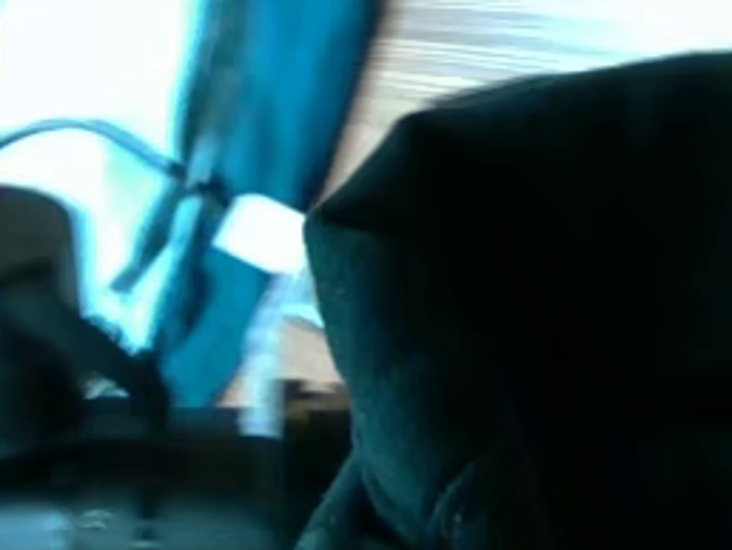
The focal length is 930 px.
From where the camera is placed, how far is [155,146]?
496 mm

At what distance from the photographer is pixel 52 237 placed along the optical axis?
0.867 ft

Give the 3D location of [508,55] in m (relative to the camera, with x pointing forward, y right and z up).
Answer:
(0.347, 0.055, 0.084)

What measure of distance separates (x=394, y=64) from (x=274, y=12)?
2.74 inches

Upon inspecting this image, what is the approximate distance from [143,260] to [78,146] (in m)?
0.090

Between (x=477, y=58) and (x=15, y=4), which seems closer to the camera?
(x=477, y=58)

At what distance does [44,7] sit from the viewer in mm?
561

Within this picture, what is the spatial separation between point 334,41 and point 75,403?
0.652ft

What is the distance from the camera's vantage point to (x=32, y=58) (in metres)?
0.577

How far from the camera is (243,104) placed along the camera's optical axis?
1.488ft

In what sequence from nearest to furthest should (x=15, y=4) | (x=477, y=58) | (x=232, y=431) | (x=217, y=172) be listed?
(x=232, y=431) < (x=477, y=58) < (x=217, y=172) < (x=15, y=4)

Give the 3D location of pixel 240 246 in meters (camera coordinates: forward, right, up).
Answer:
(0.471, -0.060, 0.015)

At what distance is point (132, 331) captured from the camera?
0.514 m

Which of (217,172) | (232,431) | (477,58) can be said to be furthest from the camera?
(217,172)

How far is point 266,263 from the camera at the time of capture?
1.514 feet

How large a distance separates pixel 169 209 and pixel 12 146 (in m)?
0.160

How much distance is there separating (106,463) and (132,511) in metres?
0.016

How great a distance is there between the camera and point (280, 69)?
431mm

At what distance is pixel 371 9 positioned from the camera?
40.2 cm

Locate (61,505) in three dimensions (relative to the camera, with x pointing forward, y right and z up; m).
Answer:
(0.284, -0.086, -0.066)

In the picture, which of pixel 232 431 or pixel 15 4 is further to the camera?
pixel 15 4

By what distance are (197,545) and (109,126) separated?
0.300 meters
